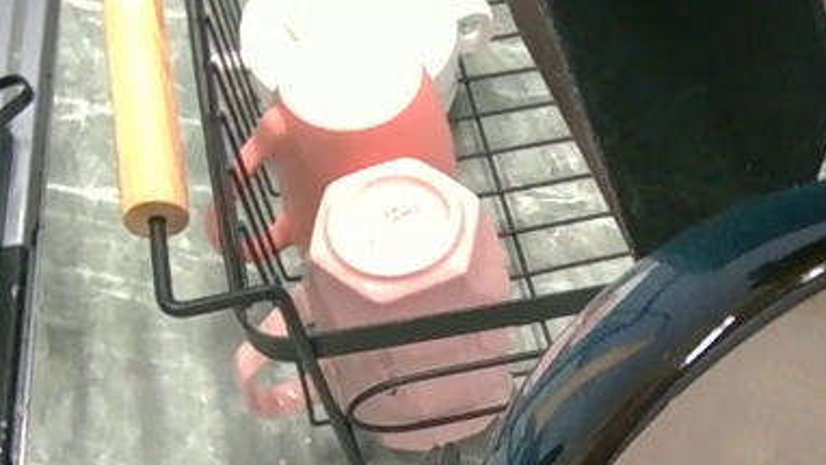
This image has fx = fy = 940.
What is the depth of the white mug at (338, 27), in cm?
49.6
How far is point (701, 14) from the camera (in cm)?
15.9
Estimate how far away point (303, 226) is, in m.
0.393
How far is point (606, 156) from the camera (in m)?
0.158
